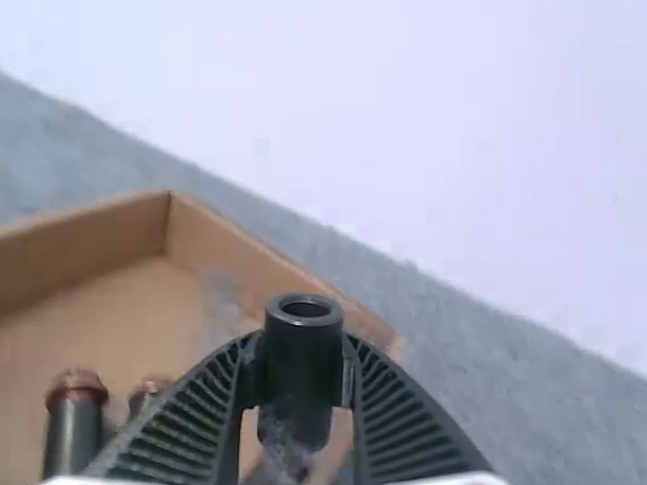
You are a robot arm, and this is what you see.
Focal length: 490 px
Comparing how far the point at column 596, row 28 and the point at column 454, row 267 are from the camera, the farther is the point at column 454, row 267.
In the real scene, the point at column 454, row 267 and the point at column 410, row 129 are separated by 12.7 centimetres, point to point.
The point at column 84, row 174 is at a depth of 40.1 centimetres.
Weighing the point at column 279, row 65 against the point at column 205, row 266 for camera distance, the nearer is the point at column 205, row 266.
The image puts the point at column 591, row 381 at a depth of 38.4 centimetres.
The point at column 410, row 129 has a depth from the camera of 39.6 centimetres.
